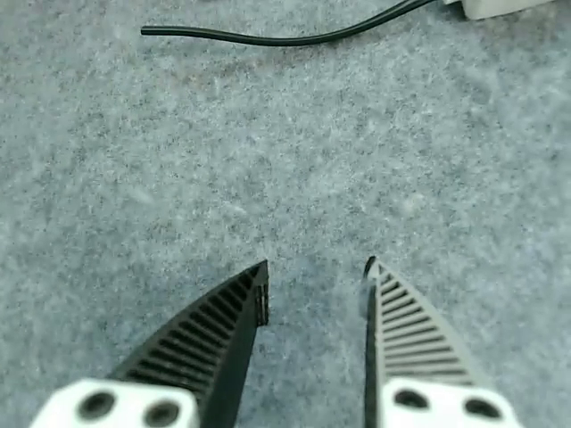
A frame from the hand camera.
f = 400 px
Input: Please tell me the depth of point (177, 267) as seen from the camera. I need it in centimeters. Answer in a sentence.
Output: In this image, the depth of point (177, 267) is roughly 16.3 cm.
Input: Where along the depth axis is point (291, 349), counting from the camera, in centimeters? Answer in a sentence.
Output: The distance from the camera to point (291, 349) is 14.5 cm.
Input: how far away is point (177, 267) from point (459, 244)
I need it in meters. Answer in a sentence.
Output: The 3D distance between point (459, 244) and point (177, 267) comes to 0.106 m.
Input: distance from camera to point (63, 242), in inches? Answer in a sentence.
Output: Looking through the camera, point (63, 242) is about 7.0 in away.
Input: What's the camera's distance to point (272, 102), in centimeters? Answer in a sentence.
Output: The camera is separated from point (272, 102) by 17.2 cm.
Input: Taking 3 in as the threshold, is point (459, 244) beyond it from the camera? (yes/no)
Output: yes
